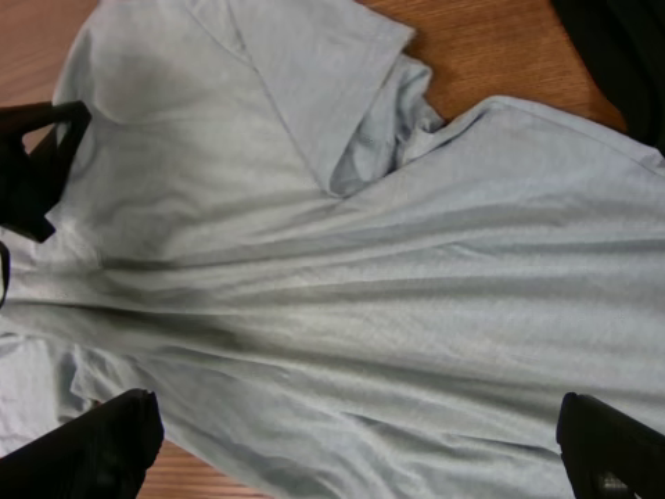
[request] How much further away from here is the spot at pixel (14,430) than the spot at pixel (493,264)? Round it.
[reply] 15 cm
[request] Which is more close to camera, the spot at pixel (96,43) or the spot at pixel (603,22)?
[reply] the spot at pixel (603,22)
[request] Give an estimate of the distance between the spot at pixel (493,264) and the spot at pixel (531,43). Round it.
[reply] 13 cm
[request] Tell me the distance between the camera and the spot at pixel (486,65). Round it.
[reply] 26 cm
[request] Depth to the spot at pixel (112,114), please. Round it.
[reply] 35 cm
[request] What's the camera depth reading for the spot at pixel (531,43)? Round it.
[reply] 26 cm
[request] what's the real distance the spot at pixel (112,114) to the spot at pixel (96,43)
Round it.
[reply] 5 cm
[request] How far would I have to move to get from the spot at pixel (603,22) to the spot at pixel (486,65) in a straight line? Round it.
[reply] 7 cm
